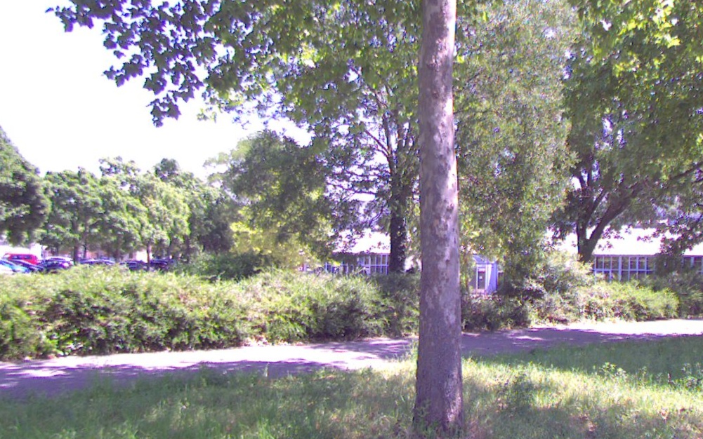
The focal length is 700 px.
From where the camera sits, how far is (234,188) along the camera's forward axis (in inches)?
823

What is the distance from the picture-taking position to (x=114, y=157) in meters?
66.1

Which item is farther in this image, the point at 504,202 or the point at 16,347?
the point at 504,202

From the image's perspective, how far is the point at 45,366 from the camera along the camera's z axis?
9.83 m

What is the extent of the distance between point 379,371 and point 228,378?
2.04m

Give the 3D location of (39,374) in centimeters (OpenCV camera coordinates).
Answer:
(-397, 193, 905)

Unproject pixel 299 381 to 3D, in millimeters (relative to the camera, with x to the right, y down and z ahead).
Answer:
(-592, 1812, 7999)

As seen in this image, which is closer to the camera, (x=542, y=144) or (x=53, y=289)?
(x=53, y=289)

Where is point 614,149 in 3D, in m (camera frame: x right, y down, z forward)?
(9.59, -2.46, 25.17)

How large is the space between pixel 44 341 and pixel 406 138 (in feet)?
34.8

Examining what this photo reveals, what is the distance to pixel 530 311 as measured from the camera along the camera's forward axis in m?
17.8

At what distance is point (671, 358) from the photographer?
1058 cm

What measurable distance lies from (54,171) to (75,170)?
5.37ft

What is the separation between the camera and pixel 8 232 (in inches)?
1677

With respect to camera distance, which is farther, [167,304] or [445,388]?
[167,304]

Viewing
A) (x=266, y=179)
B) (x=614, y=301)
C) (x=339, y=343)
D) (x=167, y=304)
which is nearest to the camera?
(x=167, y=304)

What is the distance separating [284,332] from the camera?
1319 centimetres

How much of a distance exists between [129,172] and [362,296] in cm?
5659

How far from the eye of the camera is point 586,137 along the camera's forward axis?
87.7 ft

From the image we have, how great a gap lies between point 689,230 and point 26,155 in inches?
1512

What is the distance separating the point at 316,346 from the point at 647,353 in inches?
225

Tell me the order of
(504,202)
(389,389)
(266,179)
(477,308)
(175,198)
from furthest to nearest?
(175,198)
(266,179)
(504,202)
(477,308)
(389,389)

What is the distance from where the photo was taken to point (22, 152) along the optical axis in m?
40.4
